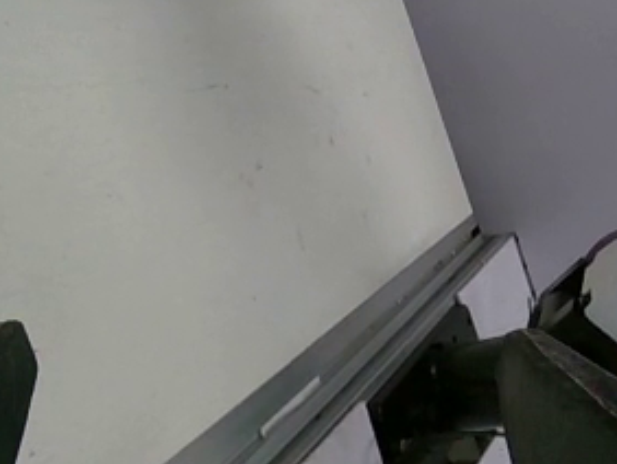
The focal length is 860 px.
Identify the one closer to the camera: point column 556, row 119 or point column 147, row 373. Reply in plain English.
Looks like point column 147, row 373.

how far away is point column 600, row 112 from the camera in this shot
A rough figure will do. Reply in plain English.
79 centimeters or so.

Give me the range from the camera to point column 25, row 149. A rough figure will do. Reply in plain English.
Around 34 centimeters.

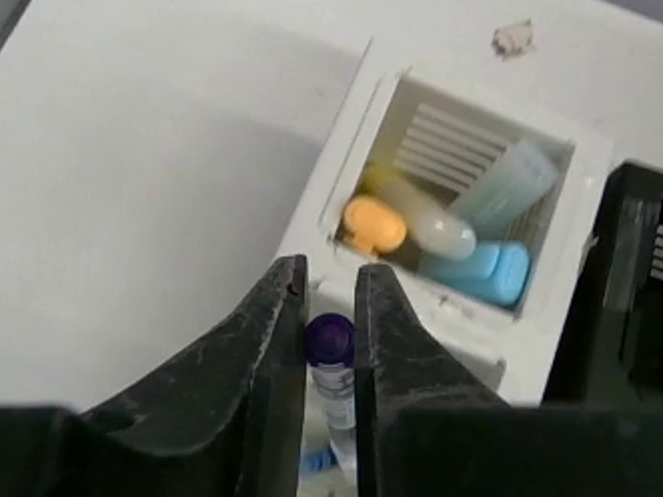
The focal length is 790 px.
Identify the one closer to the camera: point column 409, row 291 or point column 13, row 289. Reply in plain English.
Looks like point column 409, row 291.

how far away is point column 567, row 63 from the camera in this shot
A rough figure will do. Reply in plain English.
46 centimeters or so.

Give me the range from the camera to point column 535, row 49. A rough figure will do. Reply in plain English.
Around 46 centimeters.

